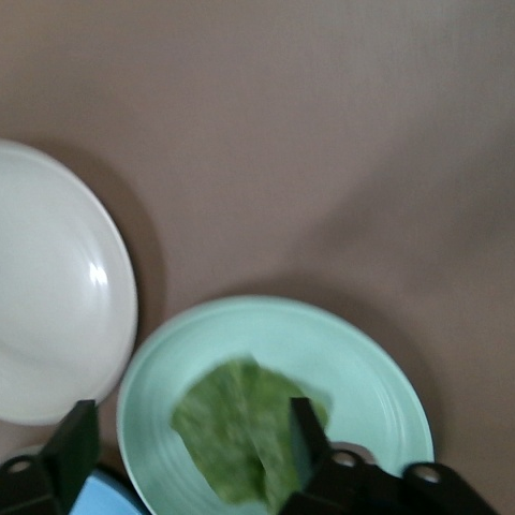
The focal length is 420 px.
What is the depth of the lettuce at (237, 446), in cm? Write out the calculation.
Real size ~ 8.5 cm
Edge pixels: (214, 492), (276, 371)
Size in the image = sqrt((276 - 214)**2 + (492 - 371)**2) = 136 px
Distance from the camera = focal length * real size / size in the image = 420 * 8.5 / 136 = 26.2 cm
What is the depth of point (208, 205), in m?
0.26
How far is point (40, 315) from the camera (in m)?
0.30
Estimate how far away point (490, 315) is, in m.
0.23
